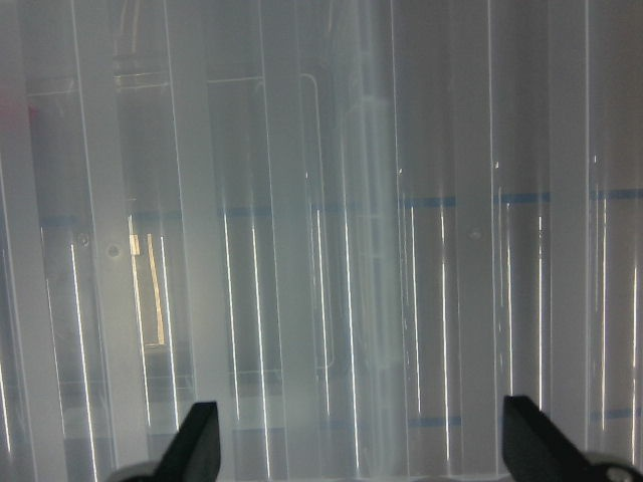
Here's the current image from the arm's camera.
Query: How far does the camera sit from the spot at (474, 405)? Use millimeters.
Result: Approx. 505 millimeters
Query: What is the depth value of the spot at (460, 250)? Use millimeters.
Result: Approx. 488 millimeters
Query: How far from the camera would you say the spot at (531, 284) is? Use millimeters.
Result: Approx. 492 millimeters
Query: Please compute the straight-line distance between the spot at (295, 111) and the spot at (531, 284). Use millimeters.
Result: Approx. 304 millimeters
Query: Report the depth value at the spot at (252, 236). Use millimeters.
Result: Approx. 486 millimeters
